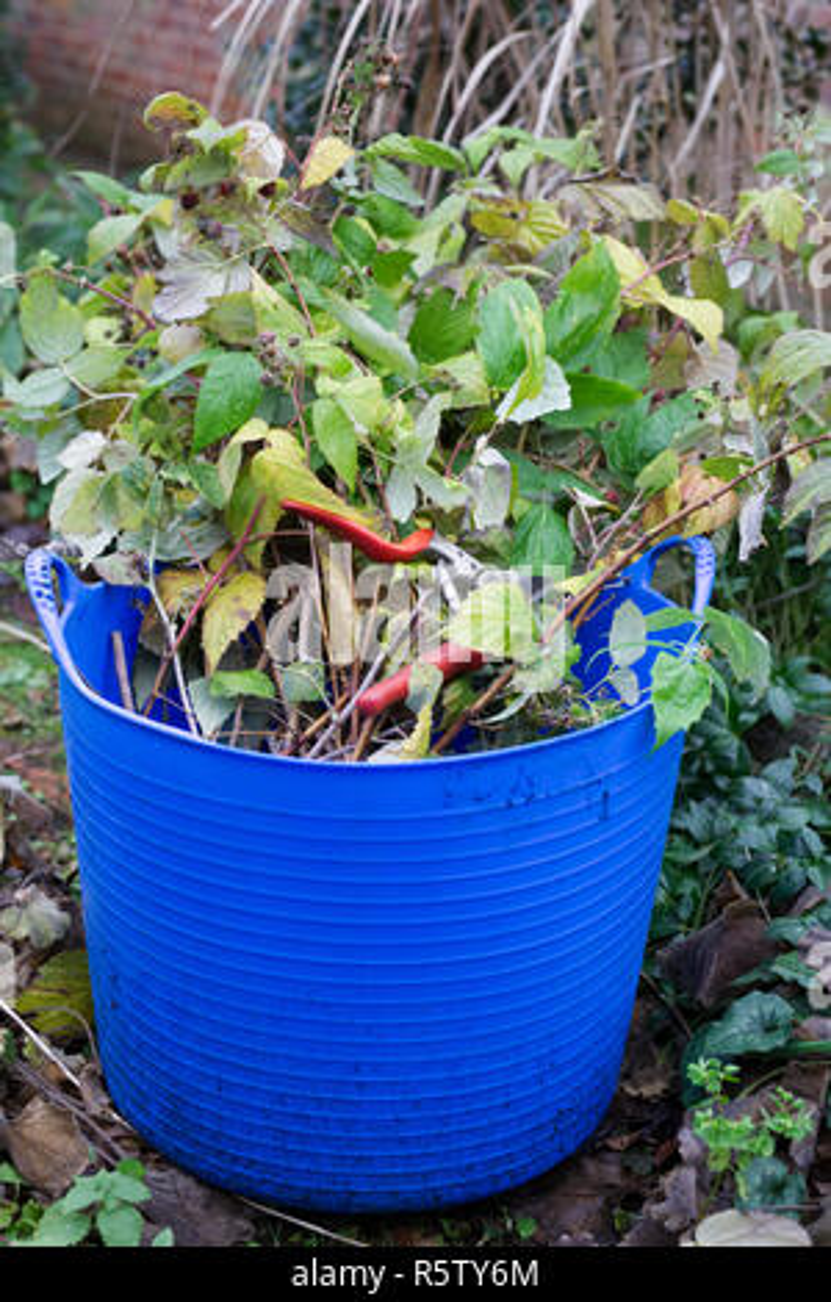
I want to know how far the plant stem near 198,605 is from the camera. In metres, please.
about 1.31m
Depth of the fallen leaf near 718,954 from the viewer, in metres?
about 1.45m
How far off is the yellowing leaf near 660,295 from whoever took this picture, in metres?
about 1.44m
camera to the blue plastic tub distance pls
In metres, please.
about 1.21m
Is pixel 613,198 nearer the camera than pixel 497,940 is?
nope
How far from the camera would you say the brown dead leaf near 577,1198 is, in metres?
about 1.39m
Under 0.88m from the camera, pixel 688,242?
nope
